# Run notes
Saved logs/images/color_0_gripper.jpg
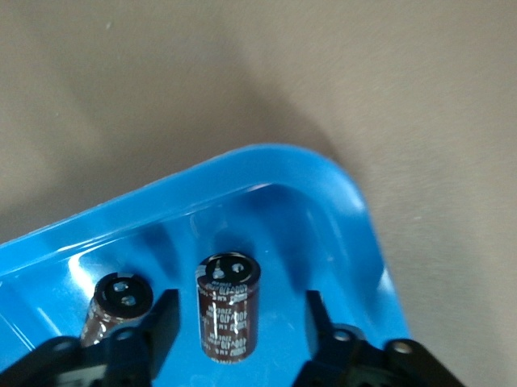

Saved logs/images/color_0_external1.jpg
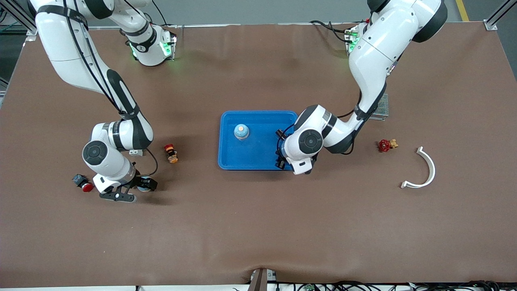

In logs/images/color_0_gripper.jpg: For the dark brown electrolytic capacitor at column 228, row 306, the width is 0.025 m.
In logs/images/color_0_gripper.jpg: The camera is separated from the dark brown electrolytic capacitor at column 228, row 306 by 0.127 m.
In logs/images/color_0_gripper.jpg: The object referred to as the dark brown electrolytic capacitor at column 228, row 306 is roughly 0.048 m long.
